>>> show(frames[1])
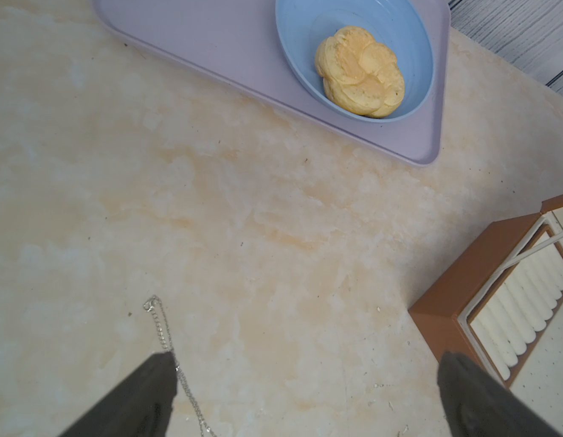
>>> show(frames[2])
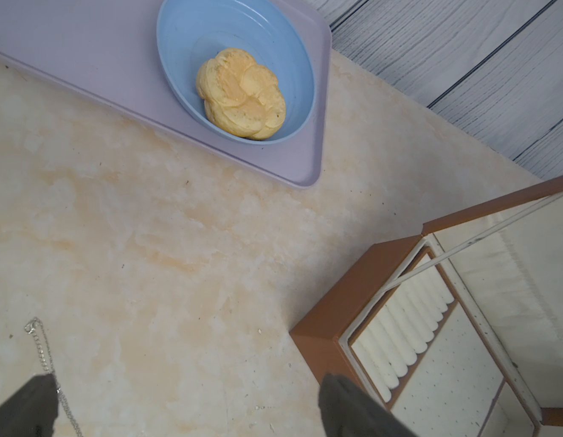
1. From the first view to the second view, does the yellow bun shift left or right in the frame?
left
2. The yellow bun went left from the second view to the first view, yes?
no
